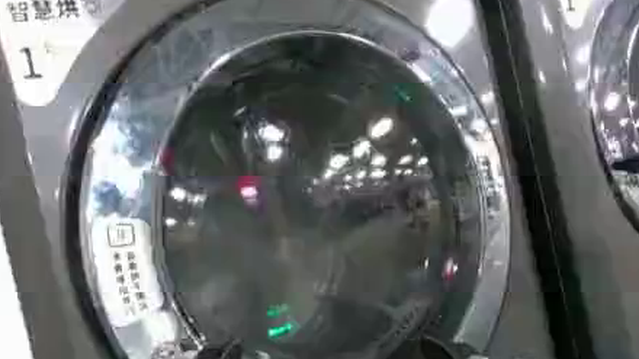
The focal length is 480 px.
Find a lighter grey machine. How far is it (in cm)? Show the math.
Pixel: (318, 247)
Endpoints: (16, 281), (512, 178)
Size in pixels = sqrt((512 - 16)^2 + (281 - 178)^2) = 507 px
Real size: about 65.2 cm
Distance = focal length * real size / size in pixels = 480 * 65.2 / 507 = 61.7 cm
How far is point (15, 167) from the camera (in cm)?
47.6
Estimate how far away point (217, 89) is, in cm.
57.2
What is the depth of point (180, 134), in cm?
55.3
